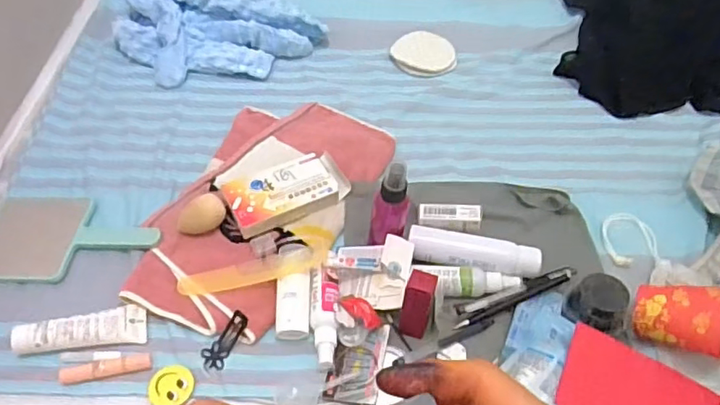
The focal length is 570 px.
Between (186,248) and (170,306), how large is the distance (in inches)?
2.71

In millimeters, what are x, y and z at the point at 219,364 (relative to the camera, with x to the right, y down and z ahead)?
(-141, 163, 570)

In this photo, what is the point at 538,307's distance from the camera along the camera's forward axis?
598 mm

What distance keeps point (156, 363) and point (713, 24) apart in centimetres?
95.1

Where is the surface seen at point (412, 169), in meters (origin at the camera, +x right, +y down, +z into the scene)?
(0.069, -0.044, 0.743)

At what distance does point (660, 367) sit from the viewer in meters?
0.535

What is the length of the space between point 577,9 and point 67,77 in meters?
0.863

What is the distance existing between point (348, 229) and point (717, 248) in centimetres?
44.2

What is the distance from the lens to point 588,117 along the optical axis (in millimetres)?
814

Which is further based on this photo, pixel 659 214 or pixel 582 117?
pixel 582 117

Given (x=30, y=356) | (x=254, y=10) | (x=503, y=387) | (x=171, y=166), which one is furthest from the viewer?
(x=254, y=10)

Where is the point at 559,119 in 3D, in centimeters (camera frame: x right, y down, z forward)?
(28.9, -12.0, 81.3)

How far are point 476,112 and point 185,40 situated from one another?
0.455 m

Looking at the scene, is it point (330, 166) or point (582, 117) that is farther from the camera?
point (582, 117)

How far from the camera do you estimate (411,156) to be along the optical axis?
76.9cm

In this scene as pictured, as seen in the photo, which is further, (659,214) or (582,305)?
(659,214)

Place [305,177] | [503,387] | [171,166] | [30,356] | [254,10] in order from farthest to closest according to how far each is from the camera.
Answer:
[254,10] > [171,166] > [305,177] > [30,356] > [503,387]

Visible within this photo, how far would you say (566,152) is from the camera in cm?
78.0

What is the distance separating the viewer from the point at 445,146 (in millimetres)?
783

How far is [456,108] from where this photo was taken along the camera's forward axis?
32.56 inches

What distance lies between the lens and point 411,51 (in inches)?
34.94

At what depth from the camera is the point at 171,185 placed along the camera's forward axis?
72.8 cm

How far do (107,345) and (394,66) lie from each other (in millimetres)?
564
